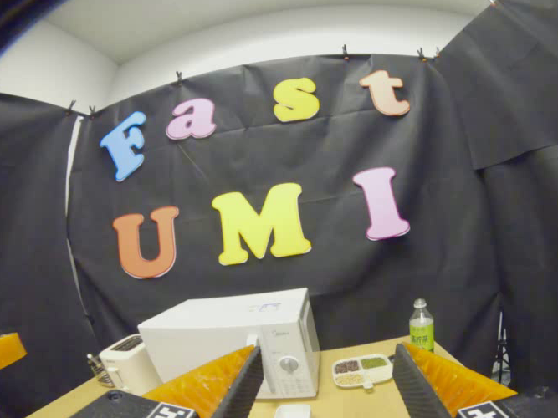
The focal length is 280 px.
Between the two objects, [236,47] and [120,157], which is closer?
[120,157]

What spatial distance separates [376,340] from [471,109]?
1.151 m

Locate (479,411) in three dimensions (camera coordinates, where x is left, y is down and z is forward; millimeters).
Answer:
(-63, 74, 44)

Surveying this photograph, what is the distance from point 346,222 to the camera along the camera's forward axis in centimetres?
96.0

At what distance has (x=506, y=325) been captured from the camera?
668mm

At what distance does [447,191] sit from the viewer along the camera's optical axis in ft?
2.972

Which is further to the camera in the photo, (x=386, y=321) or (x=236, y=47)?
(x=236, y=47)

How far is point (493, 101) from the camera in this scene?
0.700m

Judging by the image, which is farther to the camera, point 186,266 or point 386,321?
point 186,266

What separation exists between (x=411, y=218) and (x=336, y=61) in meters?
0.928

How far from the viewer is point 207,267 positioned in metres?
1.012

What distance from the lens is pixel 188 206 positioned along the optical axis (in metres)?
1.067

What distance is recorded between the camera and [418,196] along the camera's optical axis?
0.932 m

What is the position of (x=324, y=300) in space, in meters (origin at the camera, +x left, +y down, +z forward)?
(-0.159, 0.376, 0.910)

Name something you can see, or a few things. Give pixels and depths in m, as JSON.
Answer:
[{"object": "microwave", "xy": [232, 338], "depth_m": 0.511}, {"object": "green bottle", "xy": [422, 328], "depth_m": 0.512}]

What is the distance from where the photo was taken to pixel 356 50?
1145 mm

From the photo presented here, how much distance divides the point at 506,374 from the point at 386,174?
117.4 centimetres

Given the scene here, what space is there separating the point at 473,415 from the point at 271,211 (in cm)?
98.6
